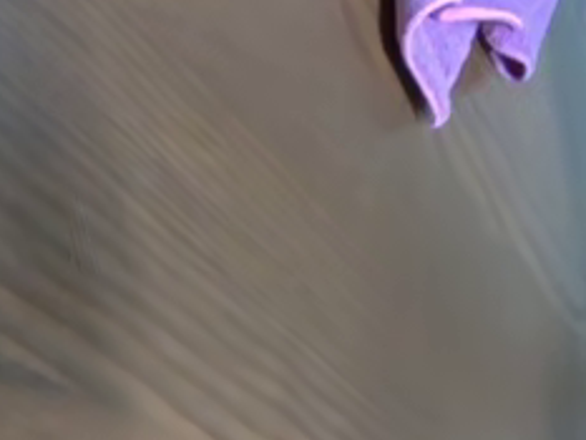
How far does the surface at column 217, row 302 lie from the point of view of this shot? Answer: 25.5 cm
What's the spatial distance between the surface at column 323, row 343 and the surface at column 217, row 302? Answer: 6.4 cm
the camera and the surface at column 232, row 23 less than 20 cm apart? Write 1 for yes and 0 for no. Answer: 0
